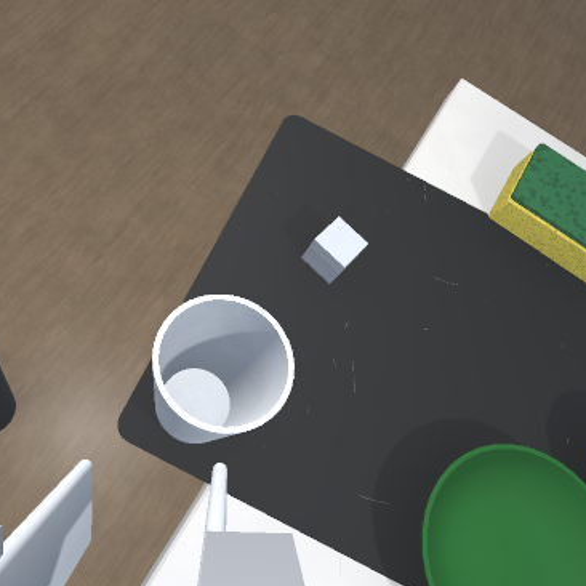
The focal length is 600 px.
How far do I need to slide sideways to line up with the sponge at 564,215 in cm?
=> Right 26.7 cm
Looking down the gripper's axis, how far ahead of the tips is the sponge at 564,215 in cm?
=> 30.8 cm
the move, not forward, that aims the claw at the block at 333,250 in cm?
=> Right 8.8 cm, up 8.5 cm
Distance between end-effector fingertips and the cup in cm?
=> 22.1 cm
